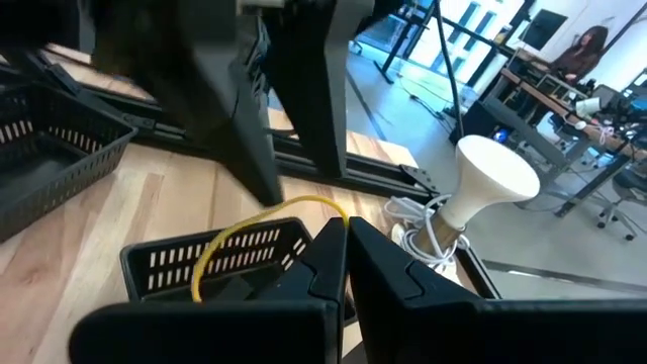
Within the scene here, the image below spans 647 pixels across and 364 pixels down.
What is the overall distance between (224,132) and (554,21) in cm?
462.2

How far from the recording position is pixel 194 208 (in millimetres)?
349

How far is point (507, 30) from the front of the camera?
12.710ft

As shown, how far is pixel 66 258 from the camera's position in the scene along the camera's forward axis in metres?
0.258

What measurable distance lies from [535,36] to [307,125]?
14.999 ft

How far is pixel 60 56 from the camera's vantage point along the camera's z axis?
0.442m

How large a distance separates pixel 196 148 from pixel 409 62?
4570 millimetres

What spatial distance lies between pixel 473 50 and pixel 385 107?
1746mm

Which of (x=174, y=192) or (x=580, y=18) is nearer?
(x=174, y=192)

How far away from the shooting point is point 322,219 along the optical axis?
42.1 cm

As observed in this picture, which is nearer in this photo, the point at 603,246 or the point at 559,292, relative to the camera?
the point at 559,292

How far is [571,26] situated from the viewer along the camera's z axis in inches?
140.10

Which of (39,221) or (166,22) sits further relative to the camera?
(39,221)

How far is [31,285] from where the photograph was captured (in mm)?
235

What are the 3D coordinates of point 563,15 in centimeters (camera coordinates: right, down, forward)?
(261.7, -178.0, 352.1)

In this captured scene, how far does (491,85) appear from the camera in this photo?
3.312m

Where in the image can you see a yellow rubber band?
(235, 228)

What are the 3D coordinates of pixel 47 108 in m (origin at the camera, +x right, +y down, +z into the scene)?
(-0.275, -0.072, 0.326)
